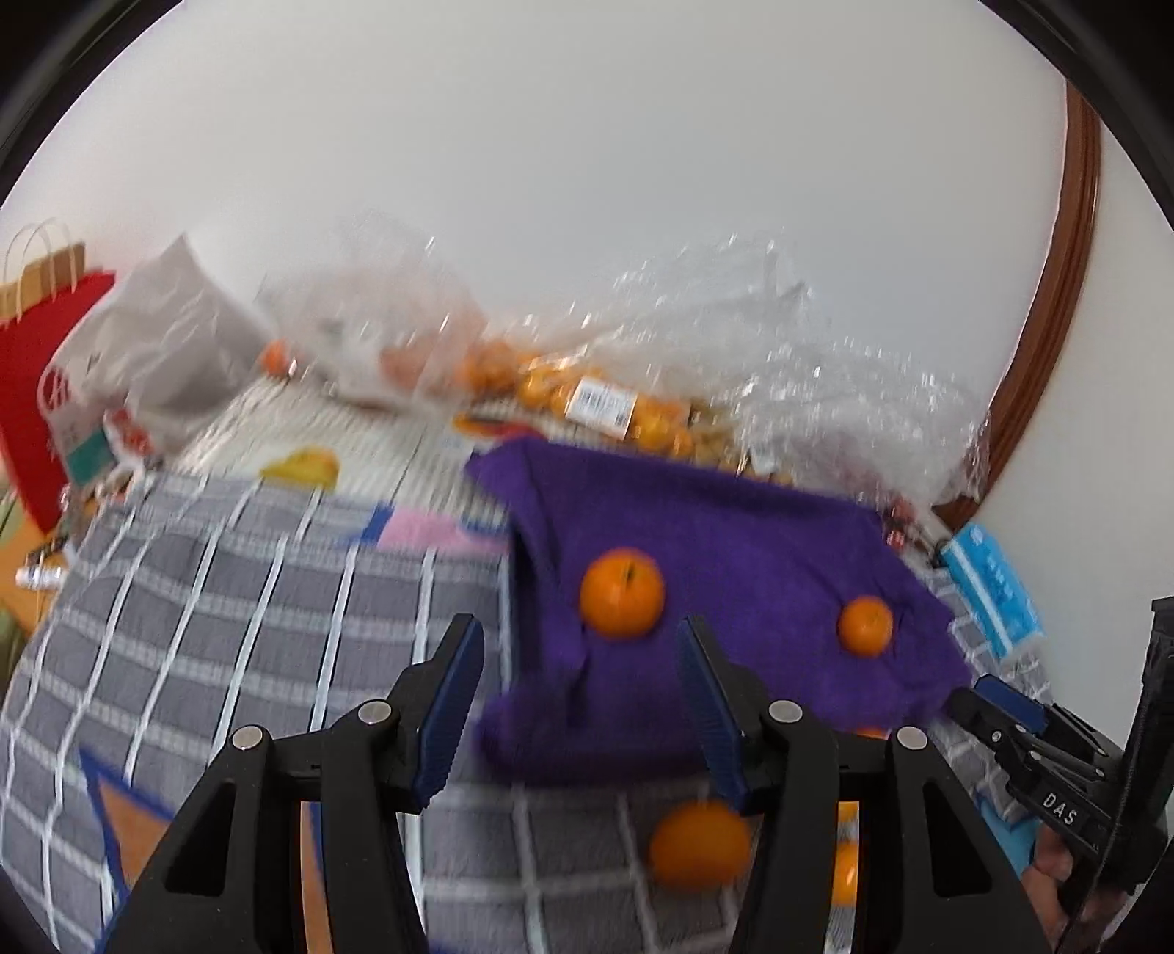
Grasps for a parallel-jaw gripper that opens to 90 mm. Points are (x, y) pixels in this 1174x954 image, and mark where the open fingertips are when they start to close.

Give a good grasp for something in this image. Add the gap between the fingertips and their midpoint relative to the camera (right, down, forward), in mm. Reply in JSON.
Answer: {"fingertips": [[829, 605], [886, 669]], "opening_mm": 65, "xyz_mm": [194, 88, 264]}

